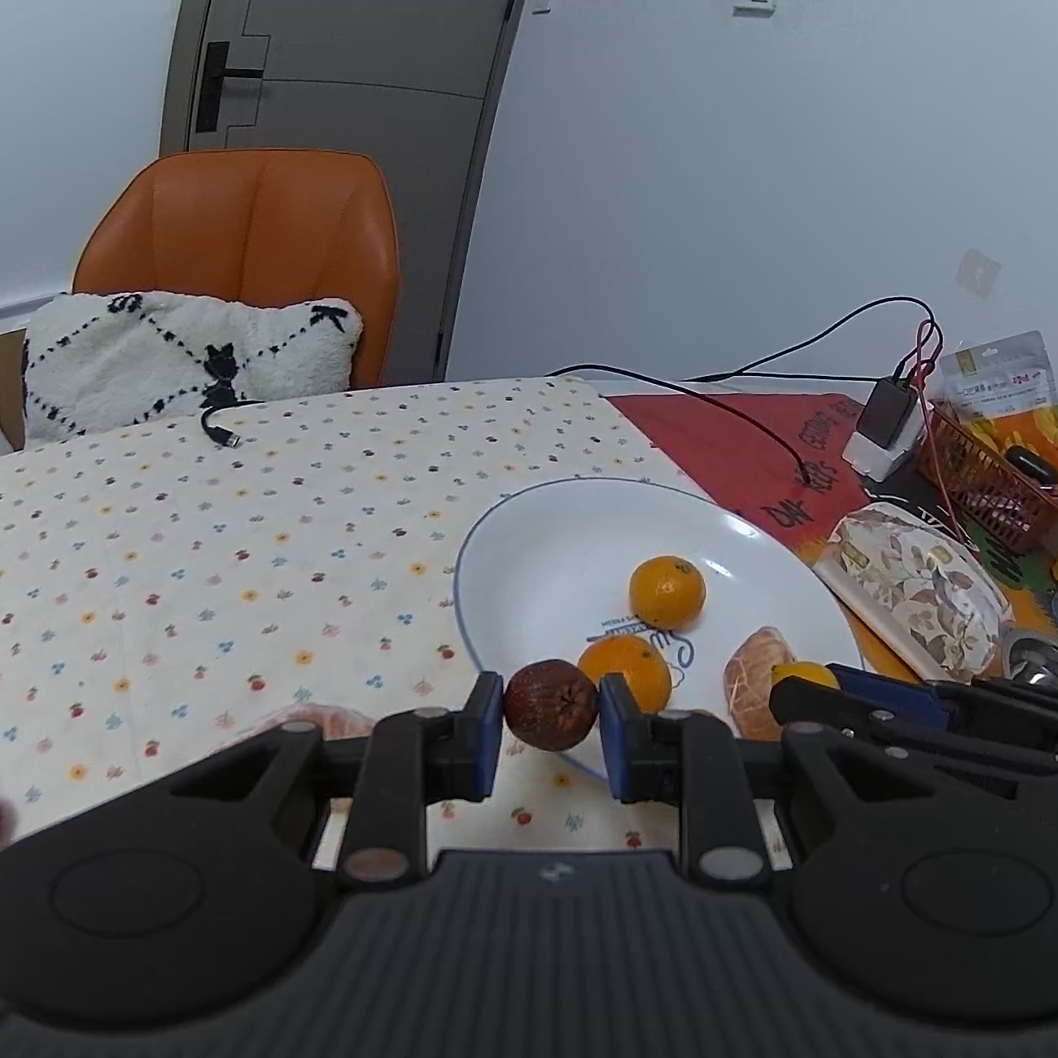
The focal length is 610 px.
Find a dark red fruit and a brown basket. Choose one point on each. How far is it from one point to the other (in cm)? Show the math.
Dark red fruit: pixel (549, 706), depth ~ 14.3 cm
Brown basket: pixel (983, 487), depth ~ 55.5 cm
Difference in the image plane ~ 49.5 cm
Depth difference = 55.5 - 14.3 = 41.2 cm
Total distance = sqrt(difference in the image plane**2 + depth difference**2) = sqrt(49.5**2 + 41.2**2) = 64.4 cm
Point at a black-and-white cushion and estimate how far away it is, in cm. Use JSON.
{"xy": [115, 361], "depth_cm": 56.7}
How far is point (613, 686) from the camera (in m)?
0.14
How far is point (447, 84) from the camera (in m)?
1.26
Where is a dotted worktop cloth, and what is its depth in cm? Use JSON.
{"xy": [115, 601], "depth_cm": 24.5}
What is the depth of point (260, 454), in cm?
36.3
